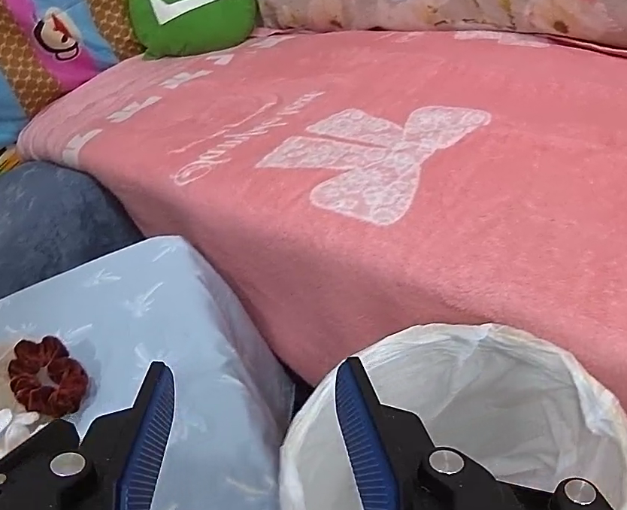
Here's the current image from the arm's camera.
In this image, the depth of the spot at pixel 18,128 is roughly 97 cm.
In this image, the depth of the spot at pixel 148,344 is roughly 42 cm.
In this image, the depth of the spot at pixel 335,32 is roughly 104 cm.
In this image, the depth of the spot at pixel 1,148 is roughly 95 cm.
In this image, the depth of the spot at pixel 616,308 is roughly 31 cm.
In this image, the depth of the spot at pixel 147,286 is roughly 49 cm.
